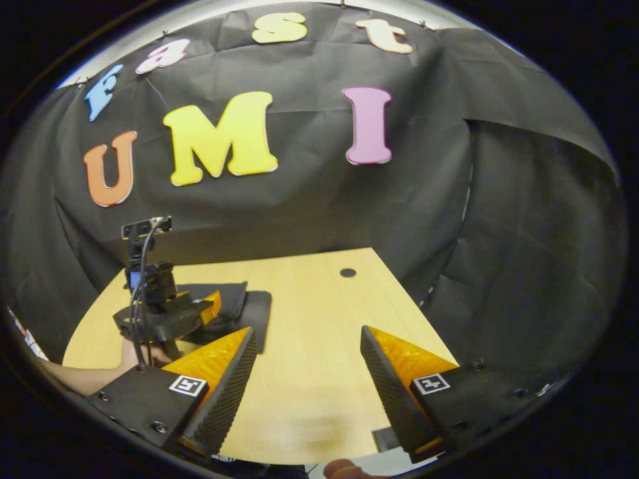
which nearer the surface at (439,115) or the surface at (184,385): surface at (184,385)
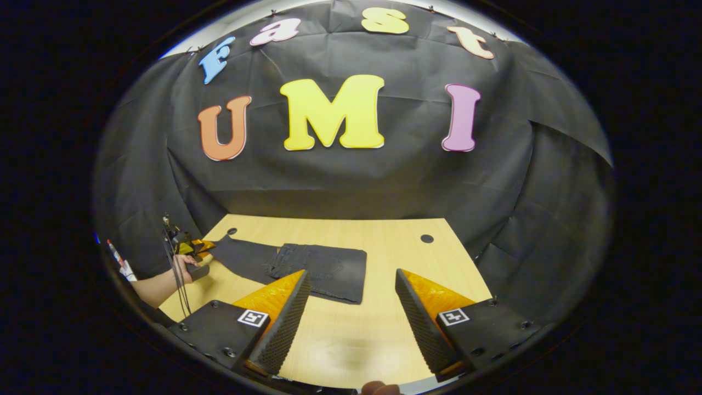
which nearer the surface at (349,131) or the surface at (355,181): surface at (349,131)
